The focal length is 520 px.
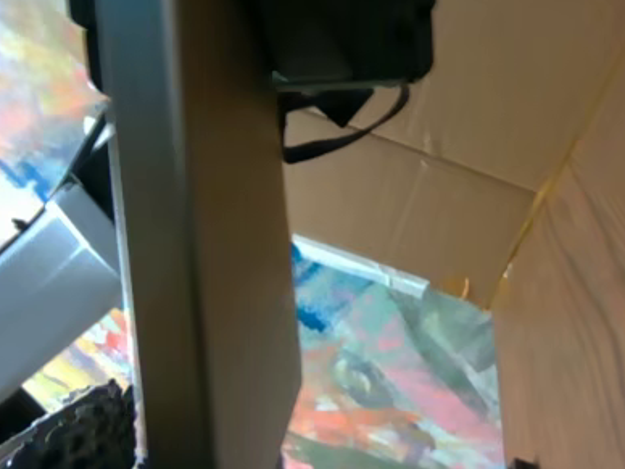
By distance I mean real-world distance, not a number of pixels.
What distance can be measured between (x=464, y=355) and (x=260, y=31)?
2.835 ft

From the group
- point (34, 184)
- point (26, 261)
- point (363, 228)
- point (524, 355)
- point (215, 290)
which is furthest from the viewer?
point (34, 184)

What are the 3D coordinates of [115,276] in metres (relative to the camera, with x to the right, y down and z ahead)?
(-0.085, 0.018, 0.241)

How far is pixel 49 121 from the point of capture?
0.93 metres

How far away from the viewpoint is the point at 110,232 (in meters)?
0.24

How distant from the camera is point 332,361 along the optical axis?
0.98 metres

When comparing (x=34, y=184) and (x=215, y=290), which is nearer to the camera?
(x=215, y=290)

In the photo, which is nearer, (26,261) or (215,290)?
(215,290)

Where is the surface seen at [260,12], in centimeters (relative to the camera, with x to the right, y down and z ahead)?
(-1.0, -4.4, 10.5)

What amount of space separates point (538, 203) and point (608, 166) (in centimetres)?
19.1

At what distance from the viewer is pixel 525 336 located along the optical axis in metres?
0.61

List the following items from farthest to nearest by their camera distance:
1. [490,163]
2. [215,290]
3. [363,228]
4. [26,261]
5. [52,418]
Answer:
[363,228]
[490,163]
[26,261]
[52,418]
[215,290]

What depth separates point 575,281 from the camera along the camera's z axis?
0.52 metres

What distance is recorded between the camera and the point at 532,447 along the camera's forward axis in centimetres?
49.0

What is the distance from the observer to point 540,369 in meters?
0.53

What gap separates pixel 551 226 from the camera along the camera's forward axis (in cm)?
64.1

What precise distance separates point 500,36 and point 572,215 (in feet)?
0.81

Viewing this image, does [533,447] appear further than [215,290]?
Yes

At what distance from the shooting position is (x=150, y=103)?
5.9 cm

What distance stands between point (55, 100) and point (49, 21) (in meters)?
0.12

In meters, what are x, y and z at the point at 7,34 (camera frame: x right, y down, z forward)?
(-0.478, -0.317, 0.875)

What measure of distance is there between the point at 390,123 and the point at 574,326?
37.7 centimetres

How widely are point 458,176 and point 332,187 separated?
0.629 feet
